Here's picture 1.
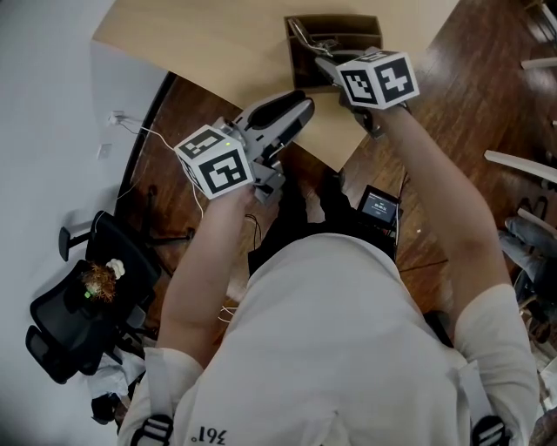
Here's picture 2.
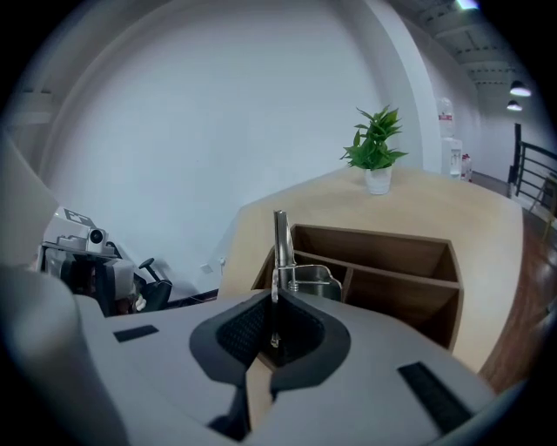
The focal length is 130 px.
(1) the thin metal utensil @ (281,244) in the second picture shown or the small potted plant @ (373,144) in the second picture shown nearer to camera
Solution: the thin metal utensil
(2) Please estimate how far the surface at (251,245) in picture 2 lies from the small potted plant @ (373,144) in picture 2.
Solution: 488 mm
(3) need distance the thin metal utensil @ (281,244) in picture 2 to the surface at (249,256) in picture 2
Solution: 258 mm
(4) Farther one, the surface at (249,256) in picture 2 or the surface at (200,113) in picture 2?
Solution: the surface at (200,113) in picture 2
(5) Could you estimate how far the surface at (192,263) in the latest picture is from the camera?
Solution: 1030 mm
